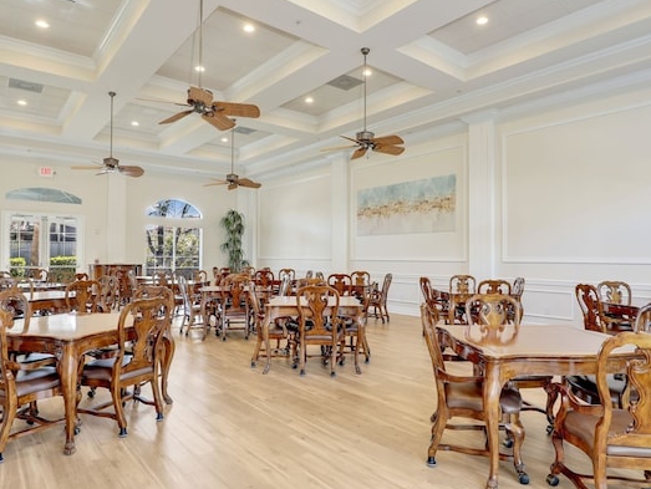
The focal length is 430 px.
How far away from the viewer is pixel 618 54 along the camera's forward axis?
5983 mm

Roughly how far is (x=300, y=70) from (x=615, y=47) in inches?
174

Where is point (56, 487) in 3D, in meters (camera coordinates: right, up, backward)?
(-1.56, -1.41, -2.51)

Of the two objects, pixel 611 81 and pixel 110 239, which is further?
pixel 110 239

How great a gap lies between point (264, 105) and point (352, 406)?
601 centimetres

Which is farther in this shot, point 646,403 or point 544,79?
point 544,79

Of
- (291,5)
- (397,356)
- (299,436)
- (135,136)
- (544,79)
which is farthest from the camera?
(135,136)

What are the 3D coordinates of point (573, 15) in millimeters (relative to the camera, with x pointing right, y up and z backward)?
(3340, 3100, -5787)

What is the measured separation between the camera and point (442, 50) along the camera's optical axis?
6653mm

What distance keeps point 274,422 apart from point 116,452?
117 centimetres

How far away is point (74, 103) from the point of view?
8.64 meters

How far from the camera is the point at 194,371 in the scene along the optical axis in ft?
16.2

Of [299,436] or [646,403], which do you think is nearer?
[646,403]

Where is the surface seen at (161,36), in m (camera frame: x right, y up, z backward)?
(-2.18, 2.76, -5.49)

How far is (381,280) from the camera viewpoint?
10001 mm

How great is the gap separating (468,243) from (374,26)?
4.51m

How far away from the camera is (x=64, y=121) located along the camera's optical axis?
961cm

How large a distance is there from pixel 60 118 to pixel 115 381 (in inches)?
350

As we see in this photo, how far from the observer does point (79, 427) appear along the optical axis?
3299 millimetres

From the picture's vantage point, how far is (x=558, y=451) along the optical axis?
2.63 metres

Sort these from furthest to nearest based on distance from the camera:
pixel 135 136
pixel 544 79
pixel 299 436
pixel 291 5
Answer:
1. pixel 135 136
2. pixel 544 79
3. pixel 291 5
4. pixel 299 436

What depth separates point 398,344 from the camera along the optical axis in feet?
21.2

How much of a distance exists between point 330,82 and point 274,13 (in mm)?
2965
